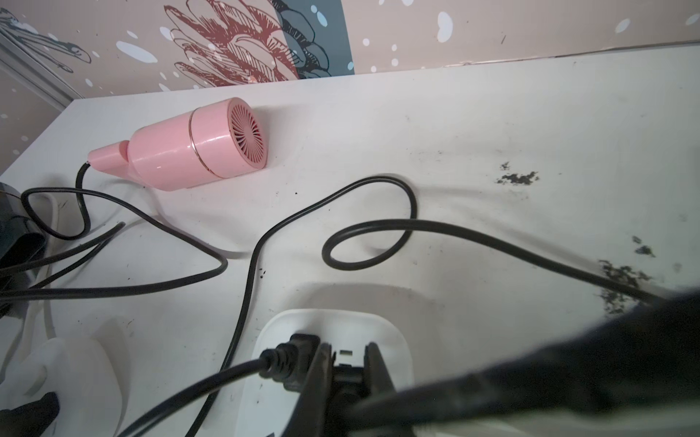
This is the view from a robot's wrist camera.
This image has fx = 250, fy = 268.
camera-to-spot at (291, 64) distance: 14 inches
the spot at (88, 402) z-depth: 7 inches
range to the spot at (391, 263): 7 inches
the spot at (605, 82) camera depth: 8 inches
